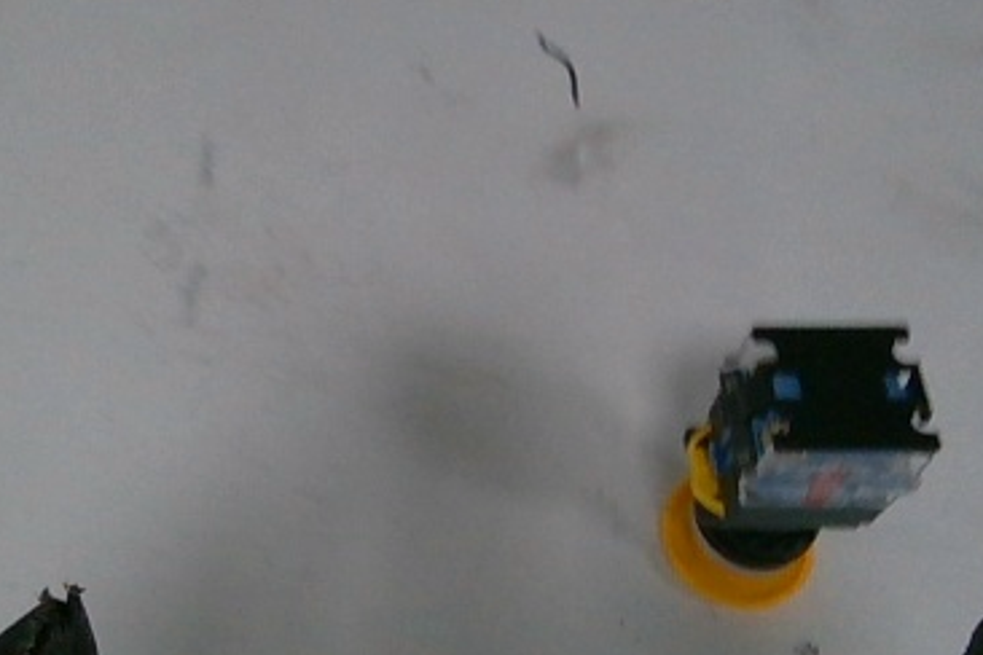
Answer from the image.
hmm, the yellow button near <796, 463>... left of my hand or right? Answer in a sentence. The lateral correction needed for the yellow button near <796, 463> is to the right.
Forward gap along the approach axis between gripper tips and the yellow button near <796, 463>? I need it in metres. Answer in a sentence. Along the gripper's pointing direction, the yellow button near <796, 463> lies ahead of the fingertips by 0.109 m.
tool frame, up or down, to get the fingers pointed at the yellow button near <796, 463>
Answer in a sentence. In gripper coordinates, the vertical direction toward the yellow button near <796, 463> is down.
